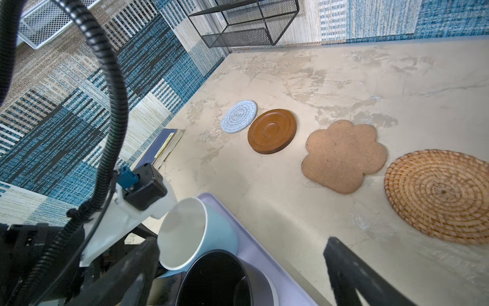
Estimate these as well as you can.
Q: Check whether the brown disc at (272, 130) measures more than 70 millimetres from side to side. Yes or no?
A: Yes.
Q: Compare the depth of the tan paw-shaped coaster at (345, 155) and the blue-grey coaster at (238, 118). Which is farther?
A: blue-grey coaster
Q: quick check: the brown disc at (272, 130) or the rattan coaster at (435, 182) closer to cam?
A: rattan coaster
